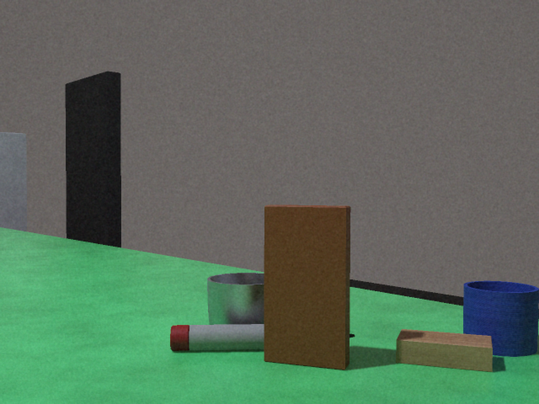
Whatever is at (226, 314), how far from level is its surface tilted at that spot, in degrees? 87
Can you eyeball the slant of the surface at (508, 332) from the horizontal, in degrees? 89
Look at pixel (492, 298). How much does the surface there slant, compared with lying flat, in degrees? 90
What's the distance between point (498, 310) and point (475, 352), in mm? 49
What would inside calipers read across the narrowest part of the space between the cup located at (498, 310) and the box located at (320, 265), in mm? 102
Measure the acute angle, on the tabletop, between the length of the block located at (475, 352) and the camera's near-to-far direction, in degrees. 71
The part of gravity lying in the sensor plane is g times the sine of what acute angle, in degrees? 88
